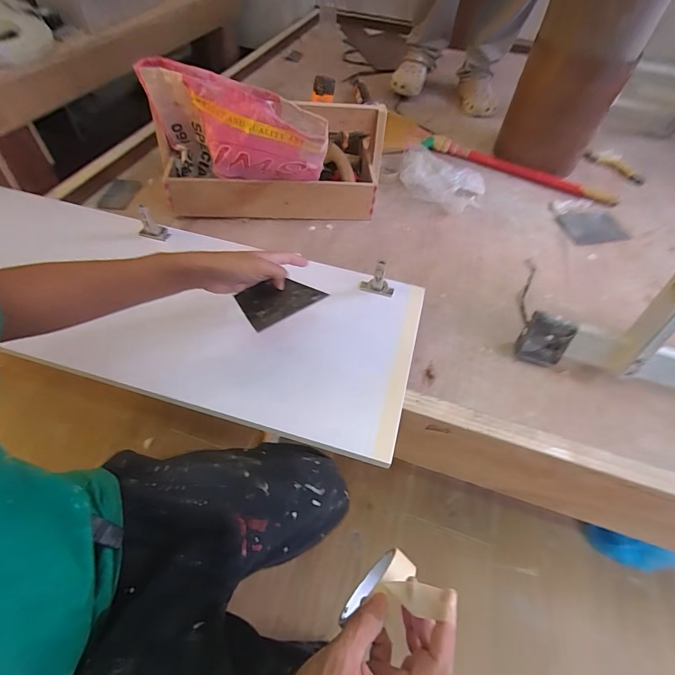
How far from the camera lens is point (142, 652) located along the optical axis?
0.36m

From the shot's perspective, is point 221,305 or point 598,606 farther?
point 598,606

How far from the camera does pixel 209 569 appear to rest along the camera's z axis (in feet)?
1.48

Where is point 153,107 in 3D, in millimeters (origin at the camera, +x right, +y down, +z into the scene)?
(-348, -435, 698)

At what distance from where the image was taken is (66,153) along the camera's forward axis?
142.3cm

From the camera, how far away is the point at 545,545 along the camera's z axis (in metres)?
0.79

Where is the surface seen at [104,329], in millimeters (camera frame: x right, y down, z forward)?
(-353, -13, 559)

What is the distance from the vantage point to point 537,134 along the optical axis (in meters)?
1.01

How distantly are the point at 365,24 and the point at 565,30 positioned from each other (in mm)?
860

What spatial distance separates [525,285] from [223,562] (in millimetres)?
746

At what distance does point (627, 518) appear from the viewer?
589mm

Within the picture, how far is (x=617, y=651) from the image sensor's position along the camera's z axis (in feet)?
2.33

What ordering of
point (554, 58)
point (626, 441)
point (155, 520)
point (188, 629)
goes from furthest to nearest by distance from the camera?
1. point (554, 58)
2. point (626, 441)
3. point (155, 520)
4. point (188, 629)

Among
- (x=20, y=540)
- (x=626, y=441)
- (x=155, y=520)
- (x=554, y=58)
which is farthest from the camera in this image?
(x=554, y=58)

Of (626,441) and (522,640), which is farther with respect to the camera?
(522,640)

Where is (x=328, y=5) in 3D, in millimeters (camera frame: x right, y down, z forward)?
(-33, -1219, 1355)

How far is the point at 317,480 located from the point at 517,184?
3.046ft

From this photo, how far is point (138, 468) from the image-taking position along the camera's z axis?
527 mm

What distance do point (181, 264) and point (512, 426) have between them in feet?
1.70

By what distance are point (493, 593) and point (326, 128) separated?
0.98 metres

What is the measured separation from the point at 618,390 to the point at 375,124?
2.352ft

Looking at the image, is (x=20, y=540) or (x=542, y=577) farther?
(x=542, y=577)

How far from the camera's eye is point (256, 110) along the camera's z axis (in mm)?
638
